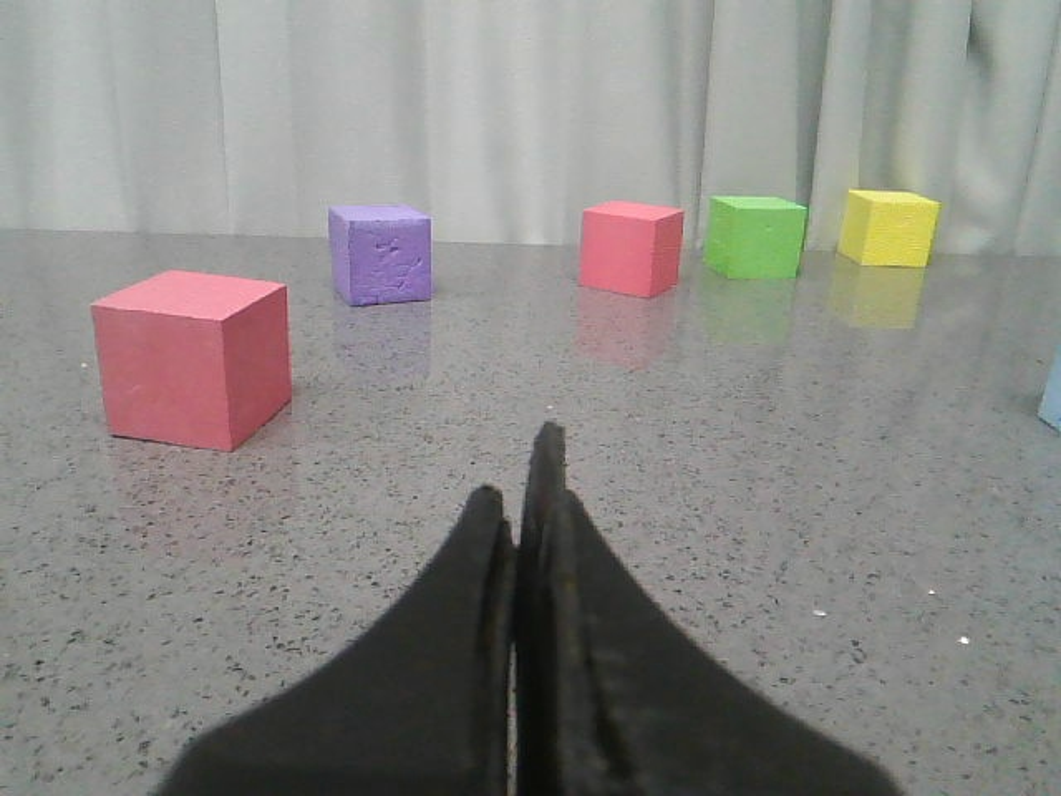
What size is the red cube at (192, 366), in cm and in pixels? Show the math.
Actual size ≈ 8.4 cm
Edges: (187, 273), (197, 447)
Size in pixels = √((197 - 187)² + (447 - 273)²) = 174 px
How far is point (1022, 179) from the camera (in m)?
0.801
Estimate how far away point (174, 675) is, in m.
0.230
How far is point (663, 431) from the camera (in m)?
0.393
